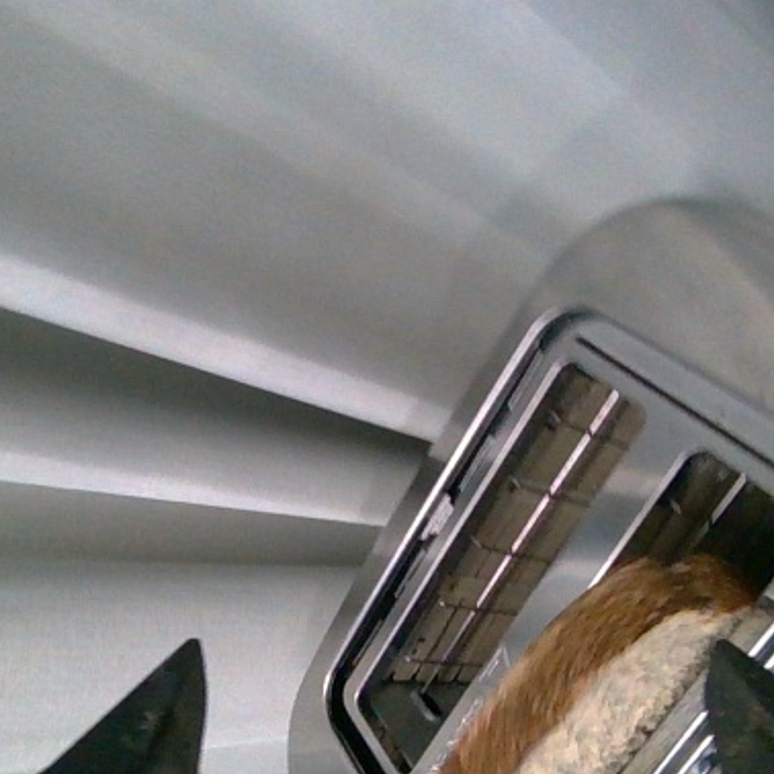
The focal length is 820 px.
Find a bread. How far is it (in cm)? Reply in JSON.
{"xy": [580, 703], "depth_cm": 21.0}
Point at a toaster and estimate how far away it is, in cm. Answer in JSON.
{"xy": [729, 385], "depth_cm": 20.3}
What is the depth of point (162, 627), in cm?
33.2
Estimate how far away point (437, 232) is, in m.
0.351
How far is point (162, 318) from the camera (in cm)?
28.2
